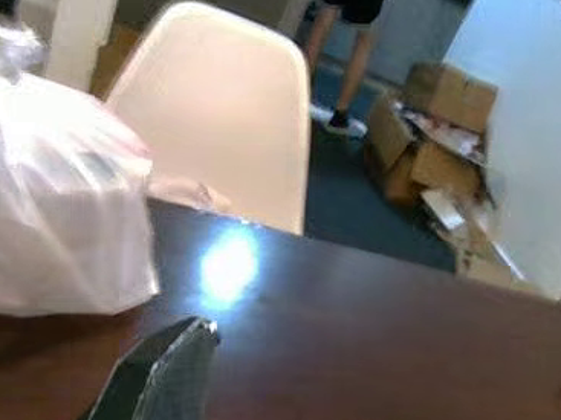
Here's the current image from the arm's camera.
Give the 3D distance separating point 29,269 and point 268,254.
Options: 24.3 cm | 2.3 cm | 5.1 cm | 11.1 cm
24.3 cm
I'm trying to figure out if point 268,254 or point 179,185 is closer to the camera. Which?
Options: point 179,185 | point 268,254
point 268,254
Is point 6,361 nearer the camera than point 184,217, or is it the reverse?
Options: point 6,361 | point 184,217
point 6,361
